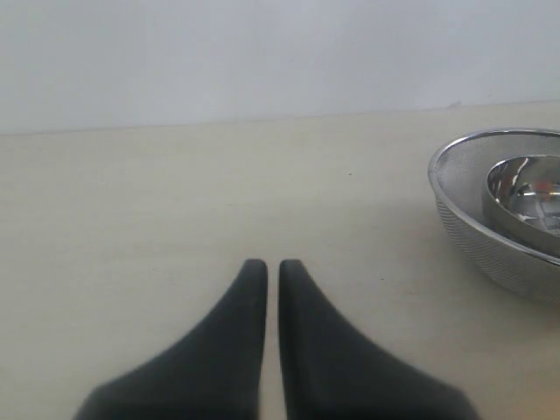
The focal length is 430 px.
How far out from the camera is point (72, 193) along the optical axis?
50.6 cm

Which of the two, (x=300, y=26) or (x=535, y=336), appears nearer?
(x=535, y=336)

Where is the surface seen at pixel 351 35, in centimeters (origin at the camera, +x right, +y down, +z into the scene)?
(10.6, -22.5, 62.7)

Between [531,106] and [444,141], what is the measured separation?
210mm

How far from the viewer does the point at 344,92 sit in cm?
67.8

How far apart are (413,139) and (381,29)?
0.547ft

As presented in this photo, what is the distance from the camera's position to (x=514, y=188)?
1.334ft

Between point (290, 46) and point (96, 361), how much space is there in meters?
0.478

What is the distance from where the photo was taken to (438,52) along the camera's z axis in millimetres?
657

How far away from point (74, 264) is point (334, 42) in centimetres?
45.4

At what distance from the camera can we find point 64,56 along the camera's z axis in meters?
0.596

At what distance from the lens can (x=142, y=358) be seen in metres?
0.314

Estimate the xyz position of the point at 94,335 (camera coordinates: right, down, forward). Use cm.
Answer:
(-14.1, 11.1, 33.2)

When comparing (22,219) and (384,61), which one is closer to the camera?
(22,219)

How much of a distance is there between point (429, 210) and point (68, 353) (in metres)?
0.361

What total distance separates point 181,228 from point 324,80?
0.346 meters

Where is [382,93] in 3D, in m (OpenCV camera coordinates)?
(0.166, -0.155, 0.686)

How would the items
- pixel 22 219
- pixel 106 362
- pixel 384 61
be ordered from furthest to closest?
pixel 384 61
pixel 22 219
pixel 106 362

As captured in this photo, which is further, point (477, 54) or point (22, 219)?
point (477, 54)

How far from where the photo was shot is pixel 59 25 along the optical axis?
0.572 meters

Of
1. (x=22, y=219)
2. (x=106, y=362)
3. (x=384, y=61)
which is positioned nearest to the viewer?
(x=106, y=362)

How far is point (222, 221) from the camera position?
1.490 feet

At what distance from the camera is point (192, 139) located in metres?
0.628
